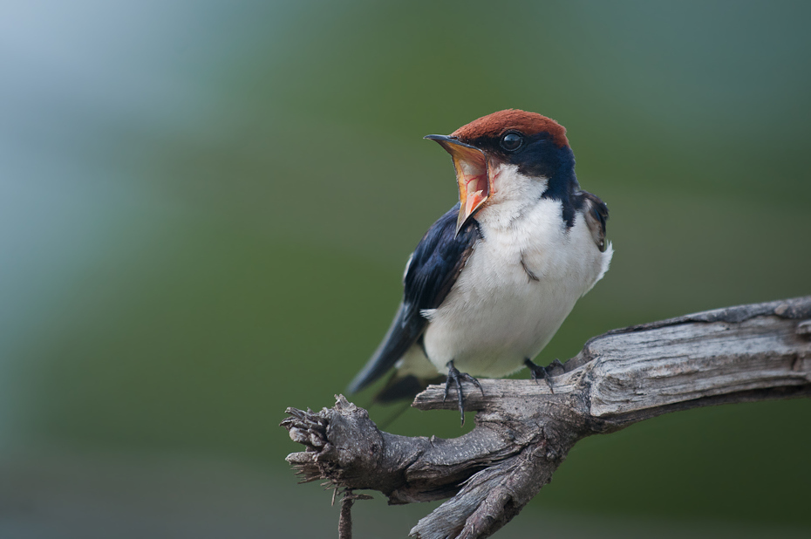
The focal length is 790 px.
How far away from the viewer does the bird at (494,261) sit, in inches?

About 7.3 inches.

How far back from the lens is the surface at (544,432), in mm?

I'd say 172 millimetres.

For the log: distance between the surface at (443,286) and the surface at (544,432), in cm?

About 4.4 centimetres, straight-line.

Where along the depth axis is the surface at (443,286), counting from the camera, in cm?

About 19.4 centimetres.

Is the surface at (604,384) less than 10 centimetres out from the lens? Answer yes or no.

No

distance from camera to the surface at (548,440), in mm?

Maybe 172 millimetres.

